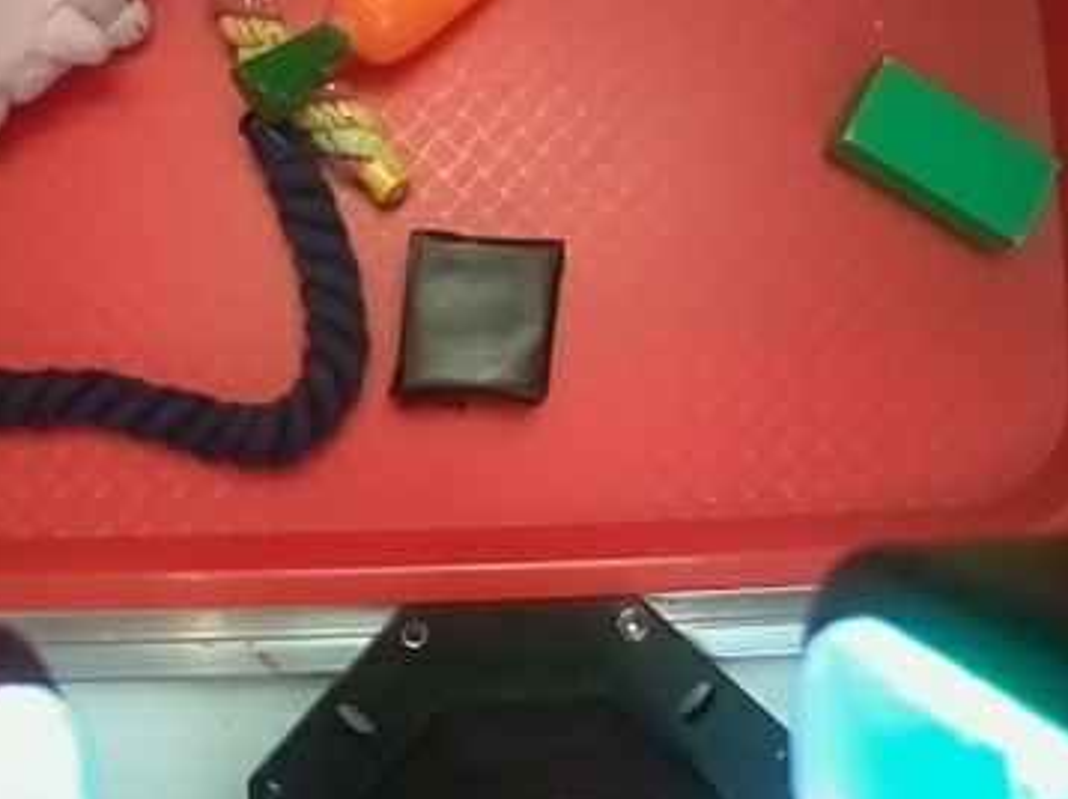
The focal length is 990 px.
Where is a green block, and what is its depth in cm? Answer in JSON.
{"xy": [908, 138], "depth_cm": 29.9}
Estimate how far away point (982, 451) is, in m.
0.307
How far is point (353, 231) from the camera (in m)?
0.308
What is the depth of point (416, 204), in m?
0.309
